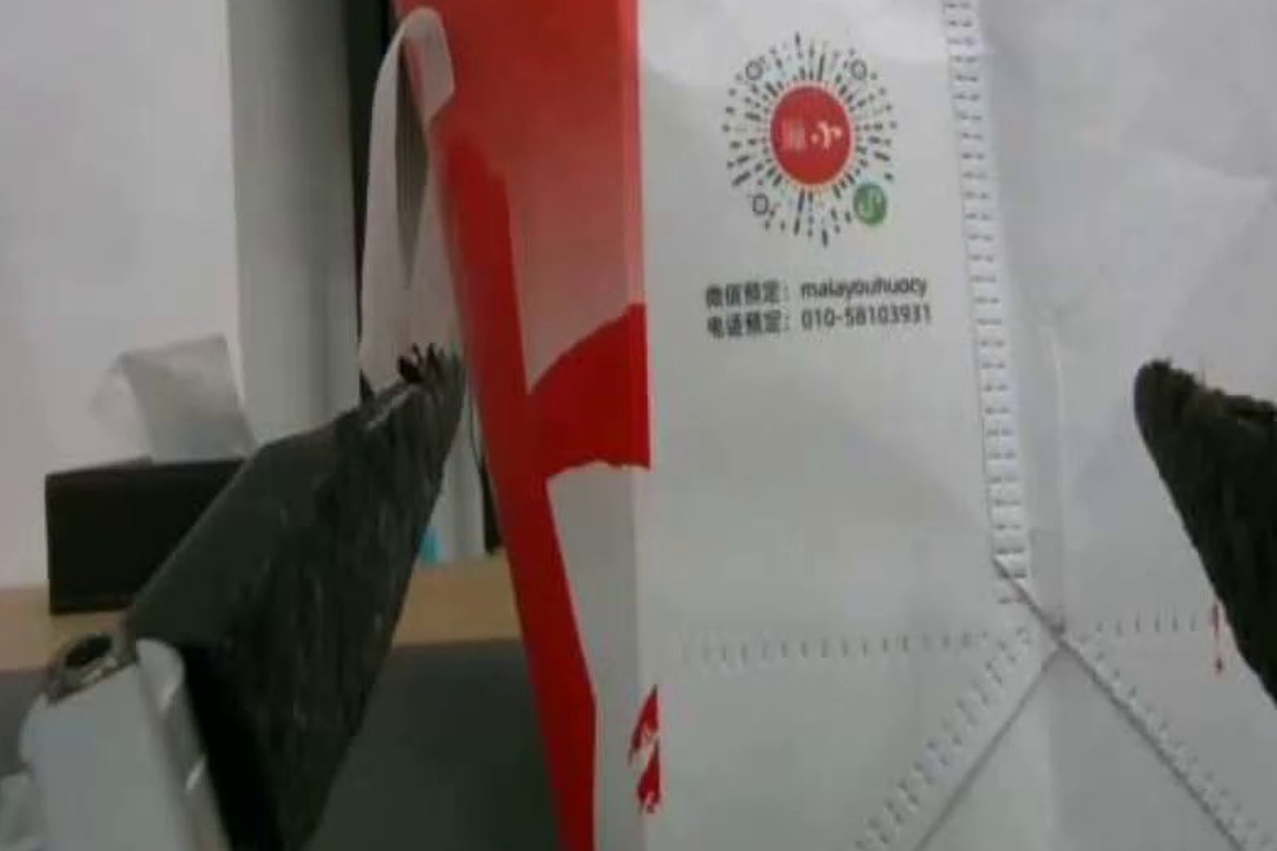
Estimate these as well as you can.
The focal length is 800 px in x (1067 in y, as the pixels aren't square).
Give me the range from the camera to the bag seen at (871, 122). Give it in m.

Around 0.212m

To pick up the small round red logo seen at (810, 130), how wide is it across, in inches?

Around 0.8in

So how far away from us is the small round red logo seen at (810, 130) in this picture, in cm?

Around 21.0cm

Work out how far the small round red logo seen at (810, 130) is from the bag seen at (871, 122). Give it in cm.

Around 1.6cm

